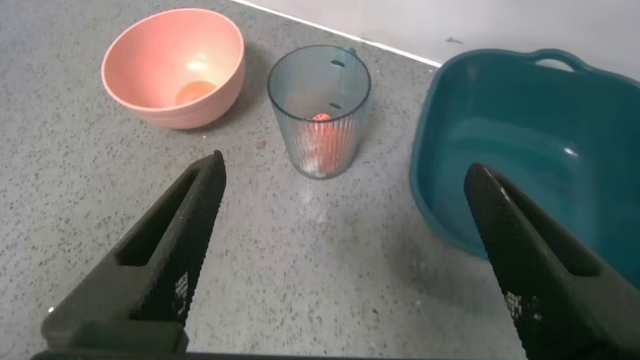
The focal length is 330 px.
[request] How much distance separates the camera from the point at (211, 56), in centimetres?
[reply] approximately 38.7 cm
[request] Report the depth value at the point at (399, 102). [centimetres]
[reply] approximately 39.1 cm
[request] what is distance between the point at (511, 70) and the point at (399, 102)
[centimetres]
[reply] approximately 11.7 cm
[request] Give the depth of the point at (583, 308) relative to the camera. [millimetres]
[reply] approximately 69 mm
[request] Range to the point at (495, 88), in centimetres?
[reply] approximately 34.0 cm
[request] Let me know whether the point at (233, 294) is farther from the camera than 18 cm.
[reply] yes
